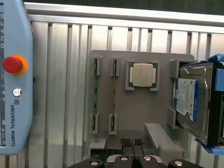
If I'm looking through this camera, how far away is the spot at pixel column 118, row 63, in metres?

0.335 m from the camera.

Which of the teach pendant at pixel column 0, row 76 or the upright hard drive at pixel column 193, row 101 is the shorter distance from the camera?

Going with the upright hard drive.

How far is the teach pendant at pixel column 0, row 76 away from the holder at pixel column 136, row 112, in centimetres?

Around 26.3 cm, point to point.

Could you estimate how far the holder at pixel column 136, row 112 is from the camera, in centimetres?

Roughly 36.0 cm from the viewpoint.

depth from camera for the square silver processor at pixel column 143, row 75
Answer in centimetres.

Roughly 34.3 cm from the viewpoint.

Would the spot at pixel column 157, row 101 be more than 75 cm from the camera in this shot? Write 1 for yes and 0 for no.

0

